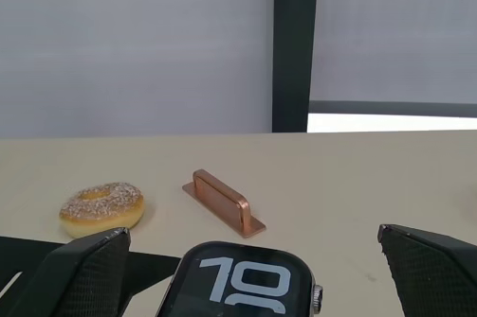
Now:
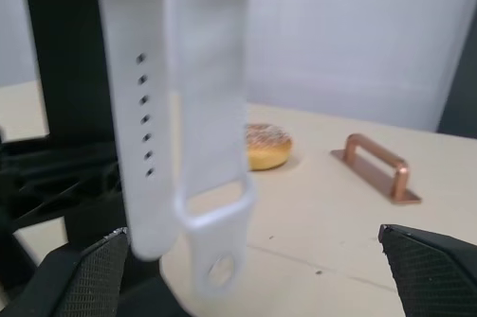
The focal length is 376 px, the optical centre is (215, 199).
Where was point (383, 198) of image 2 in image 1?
[235, 233]
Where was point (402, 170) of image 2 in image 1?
[243, 206]
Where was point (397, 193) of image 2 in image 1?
[245, 227]
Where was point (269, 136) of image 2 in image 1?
[118, 202]
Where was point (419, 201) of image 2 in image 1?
[264, 228]
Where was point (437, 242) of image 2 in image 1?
on the gripper
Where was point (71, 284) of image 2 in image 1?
on the gripper
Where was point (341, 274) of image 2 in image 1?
out of view
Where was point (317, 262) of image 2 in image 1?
out of view
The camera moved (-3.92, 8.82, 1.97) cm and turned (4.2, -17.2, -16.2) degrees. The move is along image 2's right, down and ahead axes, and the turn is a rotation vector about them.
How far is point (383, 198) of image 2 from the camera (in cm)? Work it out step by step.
Same point in image 1: (235, 233)
Lens distortion: small
With the camera's turn undone = (235, 233) rotated by (-4.2, 17.2, 16.2) degrees = (337, 285)
Shift in y = 285 - 198 = 87 px
Pixels from centre = 285 - 199 = 86 px
Depth = (focal length * move down - pixels from centre * move ahead) / shift = (376 * 8.82 - 86 * 1.97) / 87 = (3316.32 - 169.42) / 87 = 3146.9 / 87 = 36.2 cm
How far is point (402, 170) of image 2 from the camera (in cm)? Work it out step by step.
Same point in image 1: (243, 206)
Lens distortion: small
With the camera's turn undone = (243, 206) rotated by (-4.2, 17.2, 16.2) degrees = (354, 260)
Shift in y = 260 - 170 = 90 px
Pixels from centre = 260 - 199 = 61 px
Depth = (focal length * move down - pixels from centre * move ahead) / shift = (376 * 8.82 - 61 * 1.97) / 90 = (3316.32 - 120.17) / 90 = 3196.15 / 90 = 35.5 cm
